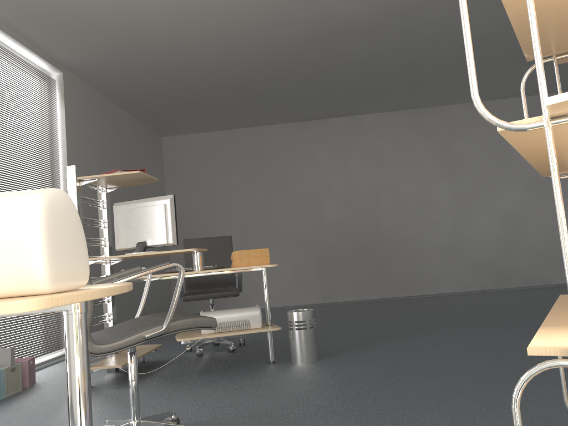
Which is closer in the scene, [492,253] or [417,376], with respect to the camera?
[417,376]

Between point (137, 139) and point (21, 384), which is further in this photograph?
point (137, 139)

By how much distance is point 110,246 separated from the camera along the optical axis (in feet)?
13.1

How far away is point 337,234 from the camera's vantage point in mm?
7864

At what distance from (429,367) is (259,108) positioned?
496cm

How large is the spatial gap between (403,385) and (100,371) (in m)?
2.45

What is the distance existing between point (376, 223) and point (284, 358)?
437 cm

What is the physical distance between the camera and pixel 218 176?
8.13m

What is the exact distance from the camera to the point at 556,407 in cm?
217

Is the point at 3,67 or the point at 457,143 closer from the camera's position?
the point at 3,67

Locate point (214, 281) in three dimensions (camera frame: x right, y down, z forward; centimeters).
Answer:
(-67, 66, 471)

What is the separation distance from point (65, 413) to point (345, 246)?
218 inches

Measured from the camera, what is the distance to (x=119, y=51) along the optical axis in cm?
496

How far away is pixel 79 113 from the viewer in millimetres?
5475

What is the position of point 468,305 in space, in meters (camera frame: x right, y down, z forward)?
(2.29, 1.14, 6.09)

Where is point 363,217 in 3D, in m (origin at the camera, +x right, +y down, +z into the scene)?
(1.26, 0.07, 7.85)

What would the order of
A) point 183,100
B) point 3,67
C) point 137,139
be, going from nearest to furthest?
1. point 3,67
2. point 183,100
3. point 137,139

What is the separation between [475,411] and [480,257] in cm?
585

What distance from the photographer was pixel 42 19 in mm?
4232

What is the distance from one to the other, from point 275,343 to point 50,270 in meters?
4.04

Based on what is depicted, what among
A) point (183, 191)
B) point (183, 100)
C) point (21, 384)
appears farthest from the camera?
point (183, 191)

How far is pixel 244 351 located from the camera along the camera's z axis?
4.25 meters

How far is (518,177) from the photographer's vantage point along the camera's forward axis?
7.69 metres
